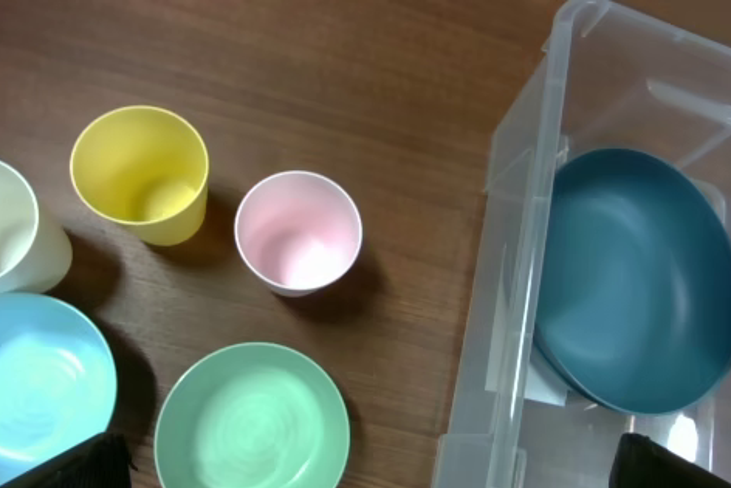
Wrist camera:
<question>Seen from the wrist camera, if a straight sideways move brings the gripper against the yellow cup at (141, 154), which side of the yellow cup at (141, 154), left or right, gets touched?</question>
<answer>right</answer>
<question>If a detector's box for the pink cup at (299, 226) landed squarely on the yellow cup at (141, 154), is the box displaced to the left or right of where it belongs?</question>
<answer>left</answer>
